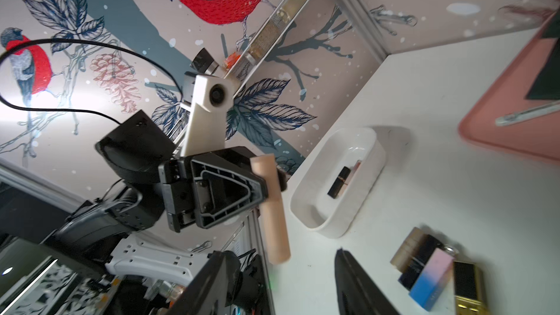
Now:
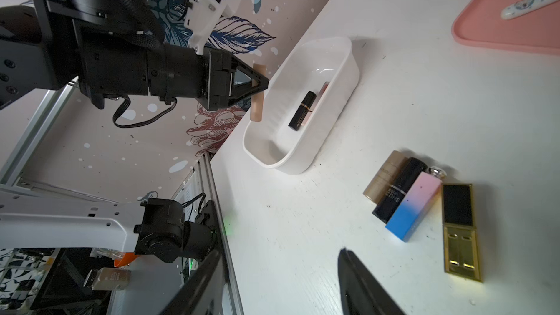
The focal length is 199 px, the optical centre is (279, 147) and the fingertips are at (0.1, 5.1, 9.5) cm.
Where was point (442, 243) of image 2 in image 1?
[455, 314]
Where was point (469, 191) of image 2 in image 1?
[474, 270]
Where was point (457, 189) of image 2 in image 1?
[465, 267]
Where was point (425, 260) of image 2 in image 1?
out of view
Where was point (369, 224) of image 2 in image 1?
[396, 291]
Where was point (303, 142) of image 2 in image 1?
[340, 211]
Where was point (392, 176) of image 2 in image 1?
[414, 249]
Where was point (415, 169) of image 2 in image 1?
[432, 245]
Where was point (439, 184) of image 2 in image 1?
[450, 261]
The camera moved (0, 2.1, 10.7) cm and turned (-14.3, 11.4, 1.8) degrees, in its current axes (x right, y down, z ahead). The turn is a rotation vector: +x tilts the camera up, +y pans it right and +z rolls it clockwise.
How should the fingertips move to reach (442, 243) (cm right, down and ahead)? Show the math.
Same point in image 1: (455, 314)
Lens distortion: small
With the camera's turn undone = (455, 314) rotated by (14.3, -11.4, -1.8) degrees = (380, 225)
Disparity in x = 380 - 442 = -62 px
Pixels from centre = 380 - 279 = 101 px
Depth = (focal length * move right - pixels from centre * move ahead) / disparity = (199 * 0 - 101 * 10.7) / (-62) = (0 - 1080.7) / (-62) = -1080.7 / (-62) = 17.4 cm
Right of the camera ~ 14.4 cm
Down from the camera ~ 7.9 cm
From the fingertips = (right, down, depth) - fingertips = (14.4, 7.9, 17.4) - (0.1, 5.1, 9.5) = (14.3, 2.8, 7.9) cm
Between the fingers? no
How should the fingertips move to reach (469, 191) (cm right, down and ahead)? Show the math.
Same point in image 1: (474, 270)
Lens distortion: small
With the camera's turn undone = (474, 270) rotated by (14.3, -11.4, -1.8) degrees = (397, 194)
Disparity in x = 397 - 469 = -72 px
Pixels from centre = 397 - 279 = 118 px
Depth = (focal length * move right - pixels from centre * move ahead) / disparity = (199 * 0 - 118 * 10.7) / (-72) = (0 - 1262.6) / (-72) = -1262.6 / (-72) = 17.5 cm
Right of the camera ~ 16.8 cm
Down from the camera ~ 3.7 cm
From the fingertips = (right, down, depth) - fingertips = (16.8, 3.7, 17.5) - (0.1, 5.1, 9.5) = (16.7, -1.4, 8.0) cm
Between the fingers? no
